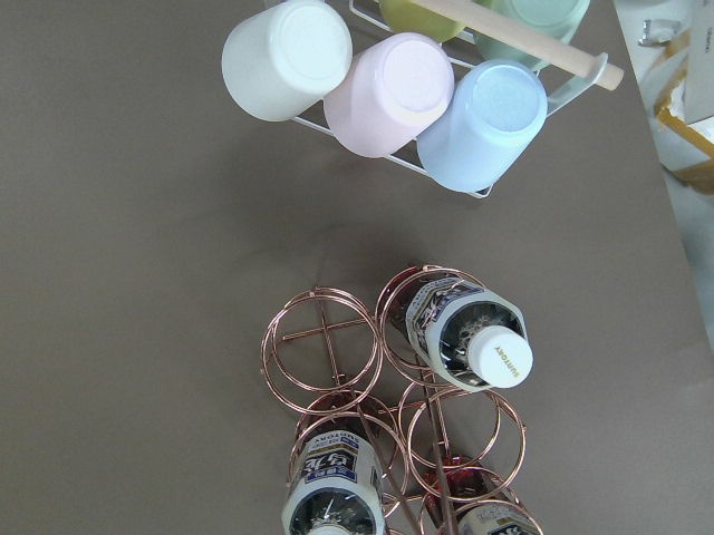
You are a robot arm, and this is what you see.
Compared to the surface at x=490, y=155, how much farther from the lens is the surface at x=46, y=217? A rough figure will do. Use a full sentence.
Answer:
The surface at x=46, y=217 is more remote from the camera than the surface at x=490, y=155 by 14 centimeters.
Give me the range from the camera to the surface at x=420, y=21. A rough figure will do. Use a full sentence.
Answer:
Looking through the camera, the surface at x=420, y=21 is about 33 centimeters away.
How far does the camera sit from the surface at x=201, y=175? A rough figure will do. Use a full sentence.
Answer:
In this image, the depth of the surface at x=201, y=175 is roughly 48 centimeters.
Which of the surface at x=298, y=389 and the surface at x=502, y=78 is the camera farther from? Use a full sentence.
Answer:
Between the surface at x=298, y=389 and the surface at x=502, y=78, the more distant from the lens is the surface at x=298, y=389.
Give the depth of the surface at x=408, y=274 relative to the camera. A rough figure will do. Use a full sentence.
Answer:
The camera is separated from the surface at x=408, y=274 by 49 centimeters.
